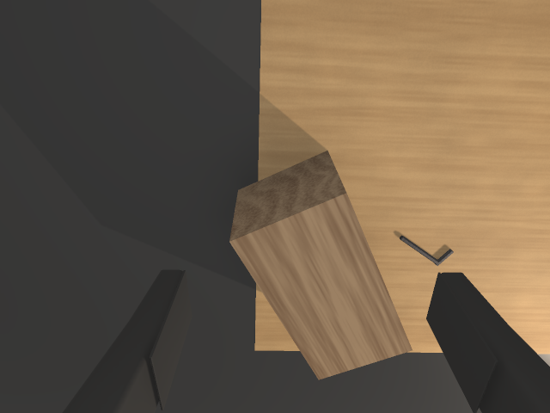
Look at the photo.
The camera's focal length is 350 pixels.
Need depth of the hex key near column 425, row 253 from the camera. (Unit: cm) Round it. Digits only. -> 24
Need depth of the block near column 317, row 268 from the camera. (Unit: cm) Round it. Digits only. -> 17
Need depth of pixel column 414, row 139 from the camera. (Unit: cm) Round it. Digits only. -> 20
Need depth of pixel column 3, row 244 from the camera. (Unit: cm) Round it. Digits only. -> 23
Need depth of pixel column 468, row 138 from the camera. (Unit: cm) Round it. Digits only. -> 20
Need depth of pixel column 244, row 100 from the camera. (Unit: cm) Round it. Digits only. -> 19
